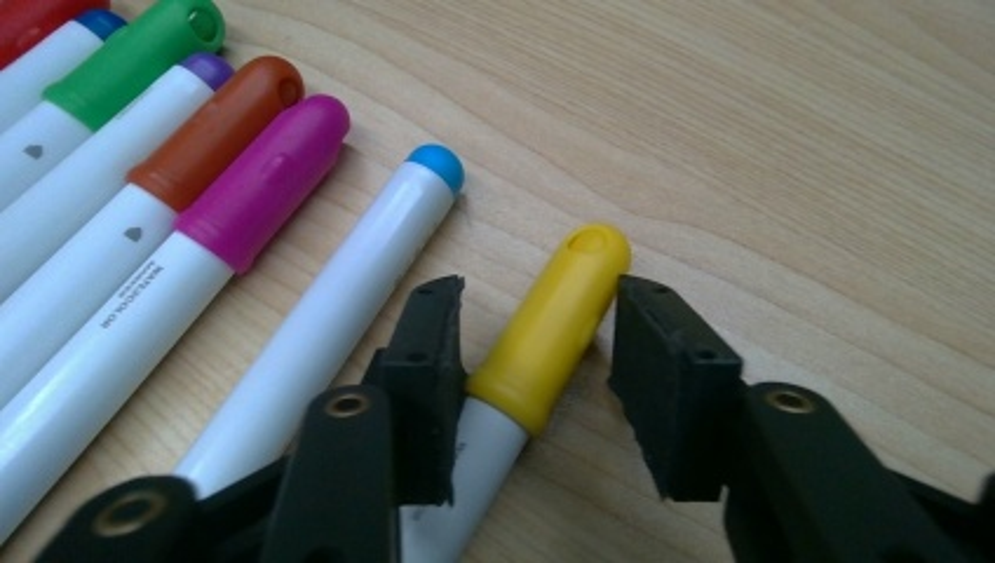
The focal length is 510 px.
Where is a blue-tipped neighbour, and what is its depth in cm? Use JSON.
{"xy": [341, 308], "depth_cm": 10.3}
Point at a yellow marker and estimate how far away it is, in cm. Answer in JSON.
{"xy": [552, 336], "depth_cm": 10.3}
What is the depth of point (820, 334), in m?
0.118
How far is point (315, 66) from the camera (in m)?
0.144
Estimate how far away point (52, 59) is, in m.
0.124
